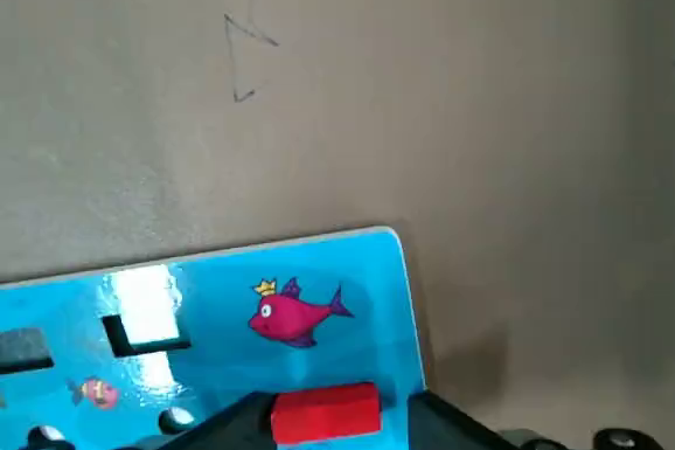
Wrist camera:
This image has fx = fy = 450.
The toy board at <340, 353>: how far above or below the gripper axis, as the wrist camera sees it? Up 1.7 centimeters.
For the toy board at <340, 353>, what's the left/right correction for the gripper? Left 0.2 centimeters.
